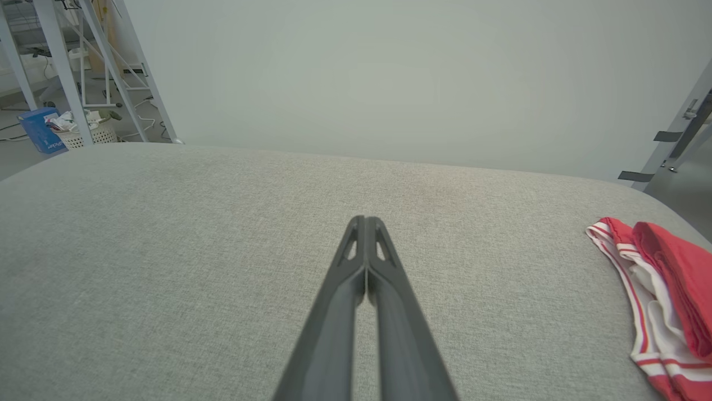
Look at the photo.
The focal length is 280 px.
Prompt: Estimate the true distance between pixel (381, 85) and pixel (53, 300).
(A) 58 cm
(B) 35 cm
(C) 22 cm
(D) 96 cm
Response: (A) 58 cm

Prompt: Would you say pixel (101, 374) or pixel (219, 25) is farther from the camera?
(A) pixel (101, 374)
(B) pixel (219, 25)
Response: (B) pixel (219, 25)

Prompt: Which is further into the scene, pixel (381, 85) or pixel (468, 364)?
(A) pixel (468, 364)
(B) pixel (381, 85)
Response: (B) pixel (381, 85)

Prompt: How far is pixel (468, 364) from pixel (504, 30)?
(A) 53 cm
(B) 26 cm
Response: (A) 53 cm

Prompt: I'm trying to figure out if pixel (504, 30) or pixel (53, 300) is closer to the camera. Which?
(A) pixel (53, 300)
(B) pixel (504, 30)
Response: (A) pixel (53, 300)

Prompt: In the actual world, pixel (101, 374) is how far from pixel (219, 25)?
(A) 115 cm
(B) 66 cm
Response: (B) 66 cm

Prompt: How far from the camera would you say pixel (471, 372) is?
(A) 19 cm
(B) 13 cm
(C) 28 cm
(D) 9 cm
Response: (A) 19 cm

